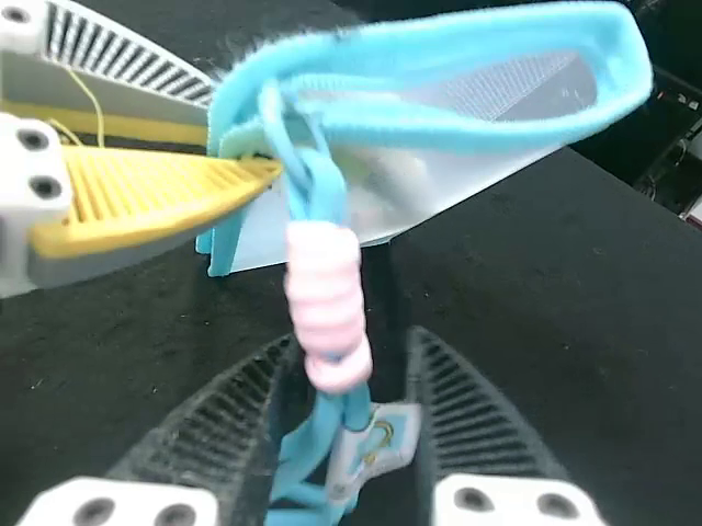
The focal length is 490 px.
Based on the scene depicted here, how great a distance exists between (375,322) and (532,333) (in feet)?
0.323

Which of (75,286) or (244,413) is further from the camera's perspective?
(75,286)

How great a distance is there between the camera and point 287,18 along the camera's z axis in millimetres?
474

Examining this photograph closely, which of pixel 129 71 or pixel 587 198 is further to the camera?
pixel 587 198

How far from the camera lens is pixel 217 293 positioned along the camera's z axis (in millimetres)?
273

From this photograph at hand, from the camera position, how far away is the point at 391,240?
322mm

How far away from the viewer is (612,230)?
37.2cm

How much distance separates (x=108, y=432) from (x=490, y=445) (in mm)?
194

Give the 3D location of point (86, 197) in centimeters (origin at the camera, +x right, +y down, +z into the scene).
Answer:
(-5.9, -1.4, 10.6)

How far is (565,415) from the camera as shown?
275 millimetres

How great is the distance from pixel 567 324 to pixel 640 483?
0.309 feet

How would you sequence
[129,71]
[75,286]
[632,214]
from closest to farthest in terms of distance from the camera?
[129,71]
[75,286]
[632,214]

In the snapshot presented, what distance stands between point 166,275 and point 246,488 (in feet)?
0.685

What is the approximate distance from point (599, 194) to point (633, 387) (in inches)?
6.49

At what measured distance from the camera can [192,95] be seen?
0.182 m

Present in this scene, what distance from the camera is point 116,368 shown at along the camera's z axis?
9.39 inches

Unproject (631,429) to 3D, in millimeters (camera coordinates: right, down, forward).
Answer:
(152, 93, 279)

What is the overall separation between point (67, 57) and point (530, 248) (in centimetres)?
28.9

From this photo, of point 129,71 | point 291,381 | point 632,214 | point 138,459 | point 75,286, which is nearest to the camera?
point 138,459

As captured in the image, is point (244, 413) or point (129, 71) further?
point (129, 71)

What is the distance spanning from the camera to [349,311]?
0.103 metres

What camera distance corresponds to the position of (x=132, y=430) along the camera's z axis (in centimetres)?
22.4

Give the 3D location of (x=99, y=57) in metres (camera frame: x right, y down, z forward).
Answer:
(-0.081, -0.064, 0.154)
